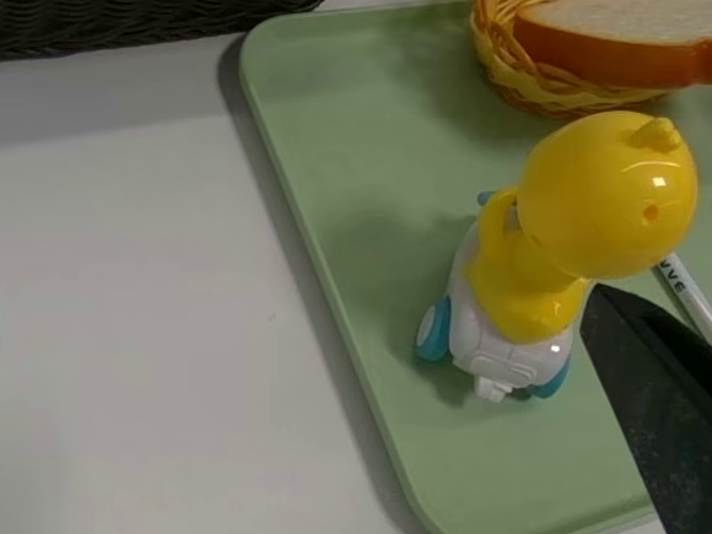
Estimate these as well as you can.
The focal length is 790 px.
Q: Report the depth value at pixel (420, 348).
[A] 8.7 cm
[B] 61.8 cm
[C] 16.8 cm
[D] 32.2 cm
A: D
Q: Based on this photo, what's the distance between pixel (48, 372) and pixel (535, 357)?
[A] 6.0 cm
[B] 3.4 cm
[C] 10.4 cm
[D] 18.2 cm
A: D
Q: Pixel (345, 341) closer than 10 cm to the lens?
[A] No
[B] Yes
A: A
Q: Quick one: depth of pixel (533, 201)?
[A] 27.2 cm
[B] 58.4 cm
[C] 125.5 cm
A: A
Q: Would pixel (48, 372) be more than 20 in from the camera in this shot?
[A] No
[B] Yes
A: A
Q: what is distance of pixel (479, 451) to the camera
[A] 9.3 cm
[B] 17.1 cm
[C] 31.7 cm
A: C
